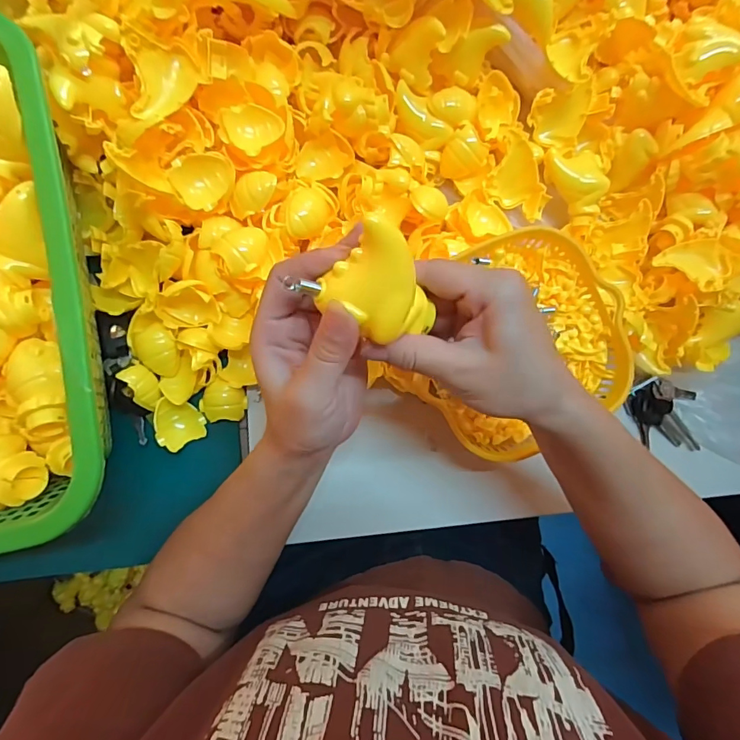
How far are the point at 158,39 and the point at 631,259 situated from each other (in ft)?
1.40

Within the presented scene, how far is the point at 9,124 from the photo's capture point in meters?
0.27

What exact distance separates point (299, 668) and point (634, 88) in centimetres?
51.4

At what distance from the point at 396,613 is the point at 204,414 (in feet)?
0.73

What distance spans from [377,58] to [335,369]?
1.000ft

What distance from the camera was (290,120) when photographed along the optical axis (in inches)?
13.64

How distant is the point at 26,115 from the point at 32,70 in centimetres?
3.1

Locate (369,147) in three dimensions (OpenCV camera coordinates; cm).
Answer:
(-0.1, -19.1, 37.5)

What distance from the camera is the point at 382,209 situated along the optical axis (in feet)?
1.26

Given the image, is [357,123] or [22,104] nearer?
[22,104]

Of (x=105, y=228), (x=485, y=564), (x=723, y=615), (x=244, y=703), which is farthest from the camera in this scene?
(x=485, y=564)

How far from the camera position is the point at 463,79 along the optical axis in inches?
14.97

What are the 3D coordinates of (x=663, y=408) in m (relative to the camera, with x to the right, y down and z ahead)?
(0.283, 0.037, 0.418)

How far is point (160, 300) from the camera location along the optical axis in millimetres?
338

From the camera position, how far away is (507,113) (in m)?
0.40

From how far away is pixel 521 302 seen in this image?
0.23 m

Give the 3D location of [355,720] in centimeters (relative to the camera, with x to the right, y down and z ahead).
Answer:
(-0.7, 17.8, 22.1)

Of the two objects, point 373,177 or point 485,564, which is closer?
point 373,177

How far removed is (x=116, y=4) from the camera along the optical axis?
31.4cm

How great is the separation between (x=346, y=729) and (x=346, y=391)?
6.74 inches

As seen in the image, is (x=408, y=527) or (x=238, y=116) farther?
(x=408, y=527)

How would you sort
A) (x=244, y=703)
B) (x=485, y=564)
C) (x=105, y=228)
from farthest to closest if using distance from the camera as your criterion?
(x=485, y=564)
(x=105, y=228)
(x=244, y=703)

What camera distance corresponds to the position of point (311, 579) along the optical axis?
0.47 m
